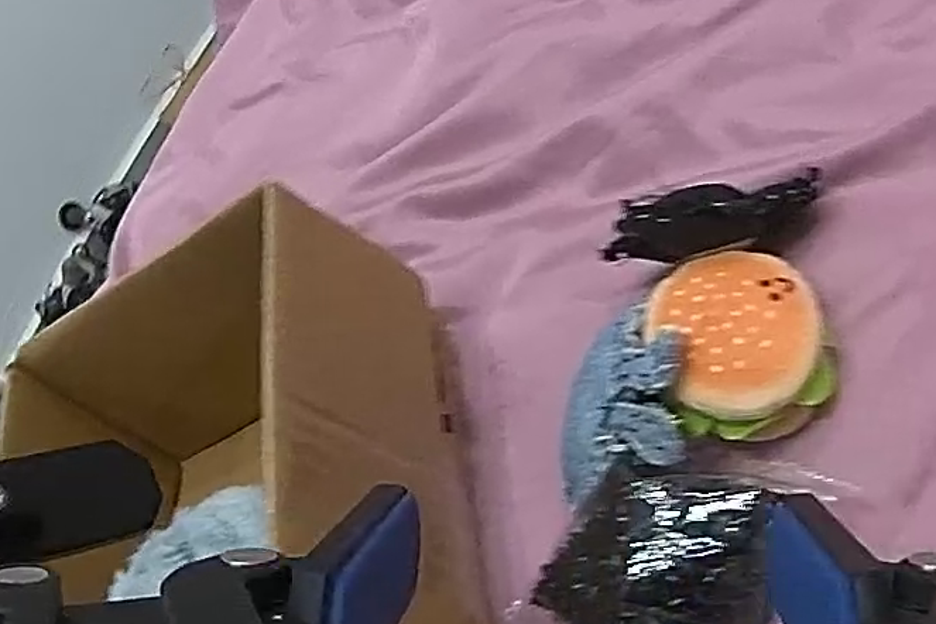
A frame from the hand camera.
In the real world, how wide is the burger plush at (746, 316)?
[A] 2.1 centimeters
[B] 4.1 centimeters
[B]
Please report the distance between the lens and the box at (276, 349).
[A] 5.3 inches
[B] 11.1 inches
[B]
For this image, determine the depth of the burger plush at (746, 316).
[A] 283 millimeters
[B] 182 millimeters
[A]
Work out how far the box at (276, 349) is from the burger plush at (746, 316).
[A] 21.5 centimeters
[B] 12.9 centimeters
[B]
